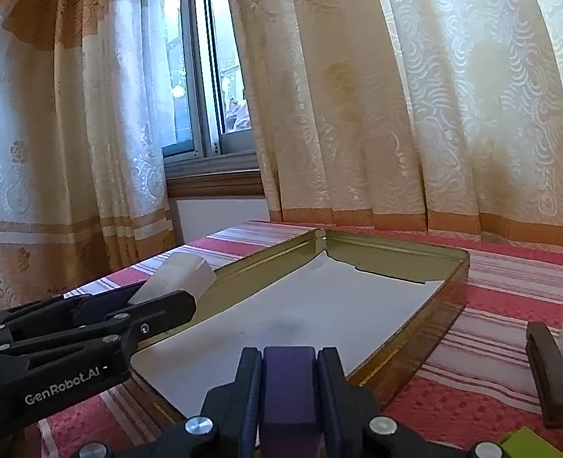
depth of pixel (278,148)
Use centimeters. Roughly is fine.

68 centimeters.

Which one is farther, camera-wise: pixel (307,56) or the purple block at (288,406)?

Pixel (307,56).

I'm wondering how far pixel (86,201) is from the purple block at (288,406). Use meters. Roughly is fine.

1.25 meters.

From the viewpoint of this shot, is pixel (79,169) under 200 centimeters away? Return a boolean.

True

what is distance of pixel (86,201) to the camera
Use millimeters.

1109 millimeters.

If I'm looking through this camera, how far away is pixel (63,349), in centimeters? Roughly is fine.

11 centimeters.

